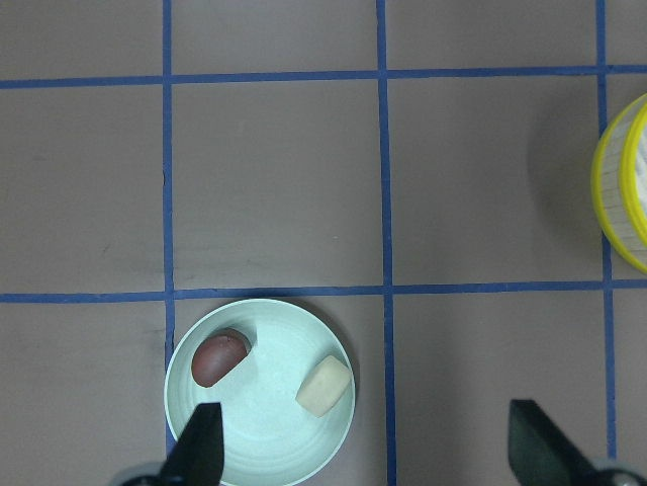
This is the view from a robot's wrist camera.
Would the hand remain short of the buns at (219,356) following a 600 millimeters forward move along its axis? No.
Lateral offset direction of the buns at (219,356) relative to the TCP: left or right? left
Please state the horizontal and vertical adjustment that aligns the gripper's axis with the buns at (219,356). Left by 121 millimeters / down by 89 millimeters.
